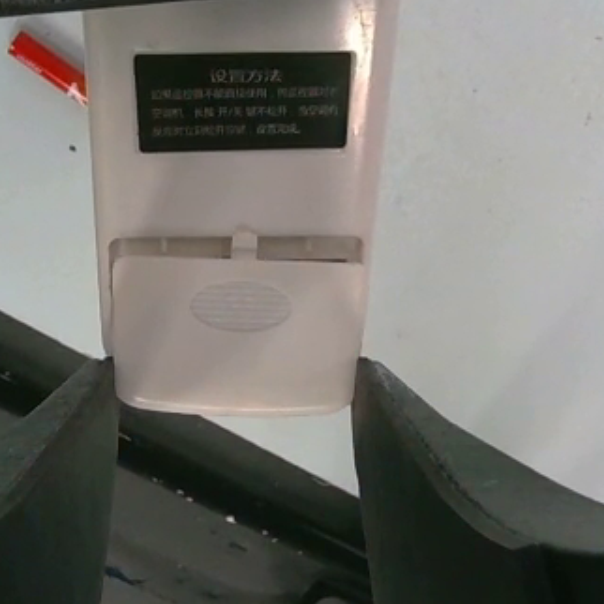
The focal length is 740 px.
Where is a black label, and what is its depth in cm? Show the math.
Position in the image: (203, 102)
Endpoints: (138, 103), (348, 99)
Size in pixels = sqrt((348 - 138)**2 + (103 - 99)**2) = 210 px
True size ~ 3.6 cm
Distance from the camera = focal length * true size / size in pixels = 740 * 3.6 / 210 = 12.7 cm
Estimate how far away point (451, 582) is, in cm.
7.6
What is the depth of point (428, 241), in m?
0.331
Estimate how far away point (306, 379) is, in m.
0.147
